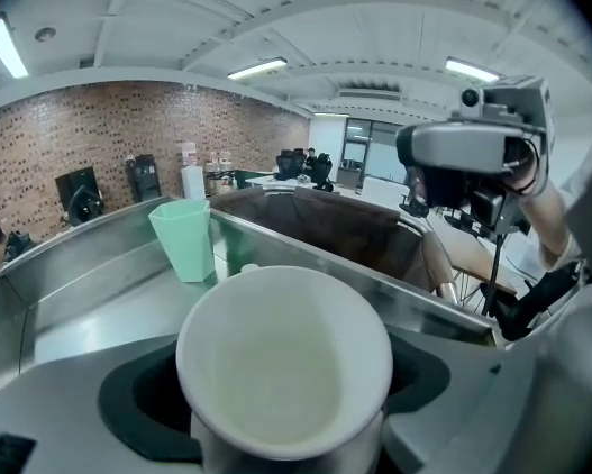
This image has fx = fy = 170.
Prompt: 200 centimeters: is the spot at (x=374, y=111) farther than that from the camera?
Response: yes

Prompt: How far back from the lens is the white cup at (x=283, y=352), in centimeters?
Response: ~8.4 centimeters

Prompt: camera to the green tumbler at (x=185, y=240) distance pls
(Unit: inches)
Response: ~6.1 inches

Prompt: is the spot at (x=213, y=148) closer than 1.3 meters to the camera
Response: no

